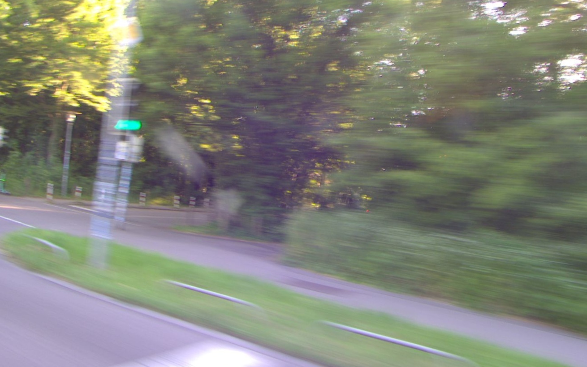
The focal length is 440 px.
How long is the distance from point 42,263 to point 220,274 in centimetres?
294

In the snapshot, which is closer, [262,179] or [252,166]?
[262,179]

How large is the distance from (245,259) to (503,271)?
5.64m

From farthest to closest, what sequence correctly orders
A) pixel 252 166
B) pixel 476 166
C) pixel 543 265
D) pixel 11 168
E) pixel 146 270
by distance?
pixel 11 168 > pixel 252 166 > pixel 476 166 > pixel 543 265 > pixel 146 270

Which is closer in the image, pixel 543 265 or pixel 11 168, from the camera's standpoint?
pixel 543 265

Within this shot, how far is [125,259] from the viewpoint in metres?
8.09

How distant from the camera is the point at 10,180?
22.5 metres

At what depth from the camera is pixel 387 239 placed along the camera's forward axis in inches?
364

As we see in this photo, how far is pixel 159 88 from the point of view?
47.3ft

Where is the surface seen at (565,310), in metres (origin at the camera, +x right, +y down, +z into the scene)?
(4.29, 1.94, 7.03)

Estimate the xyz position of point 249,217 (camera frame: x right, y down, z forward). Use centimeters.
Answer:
(-168, 125, 1680)

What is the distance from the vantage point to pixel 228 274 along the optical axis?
788 centimetres

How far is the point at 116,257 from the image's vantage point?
8282mm

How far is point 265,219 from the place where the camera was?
16.8 metres

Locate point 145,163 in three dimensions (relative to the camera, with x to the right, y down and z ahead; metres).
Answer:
(-10.94, -1.39, 32.56)

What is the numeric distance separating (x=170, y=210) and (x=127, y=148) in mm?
13056

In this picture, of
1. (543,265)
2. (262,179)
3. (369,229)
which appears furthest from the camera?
(262,179)

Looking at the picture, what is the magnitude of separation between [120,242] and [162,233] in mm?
3730

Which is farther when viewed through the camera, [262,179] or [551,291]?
[262,179]

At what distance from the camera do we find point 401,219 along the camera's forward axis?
10.9 m

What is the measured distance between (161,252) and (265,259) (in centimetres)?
261

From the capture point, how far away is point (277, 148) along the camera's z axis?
16693mm

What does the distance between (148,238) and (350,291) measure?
279 inches
